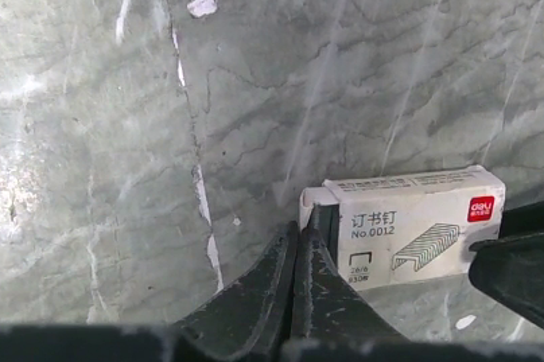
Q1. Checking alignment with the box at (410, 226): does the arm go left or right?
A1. Right

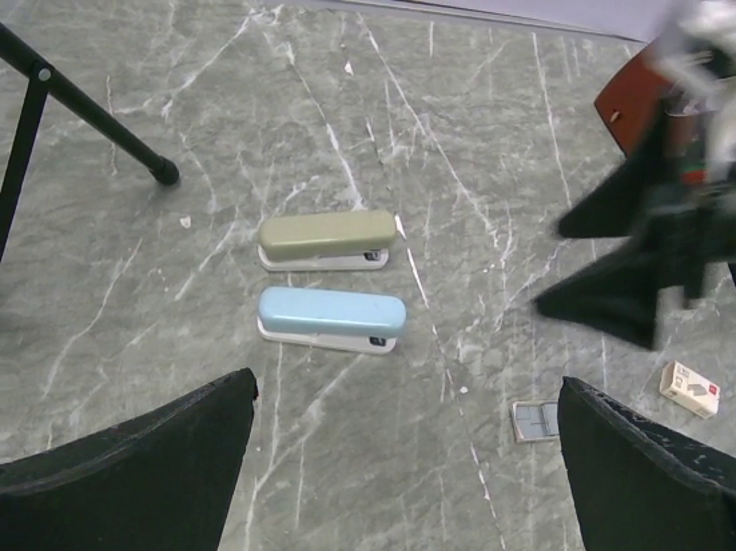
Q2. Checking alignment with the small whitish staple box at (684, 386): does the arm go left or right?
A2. Right

